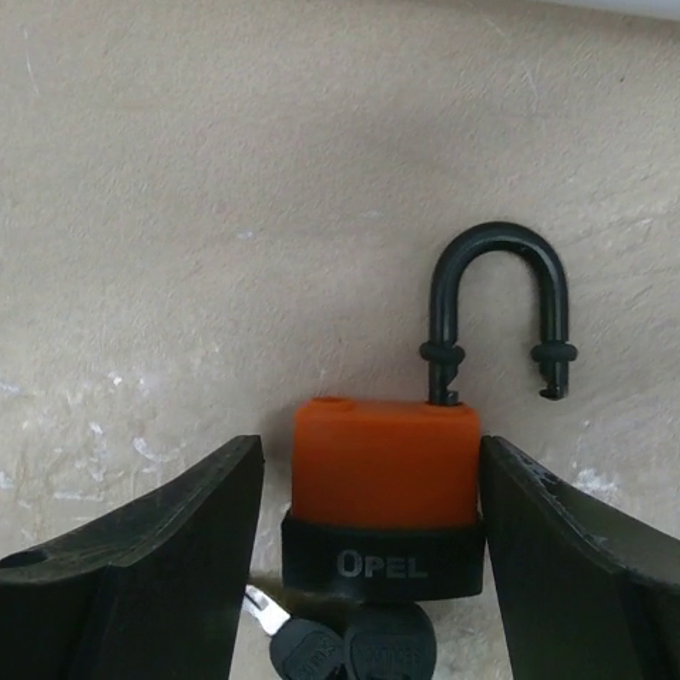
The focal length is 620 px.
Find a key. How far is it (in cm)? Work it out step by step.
Location: (388, 633)
Edges: (344, 641), (435, 641)
Size in the image = 435 - 344 = 91 px
True size ~ 2.1 cm
Distance from the camera = focal length * true size / size in the image = 620 * 2.1 / 91 = 14.3 cm
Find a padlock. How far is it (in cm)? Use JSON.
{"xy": [384, 537], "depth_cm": 12.9}
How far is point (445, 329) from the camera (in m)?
0.144
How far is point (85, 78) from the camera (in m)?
0.144
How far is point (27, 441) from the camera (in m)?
0.159
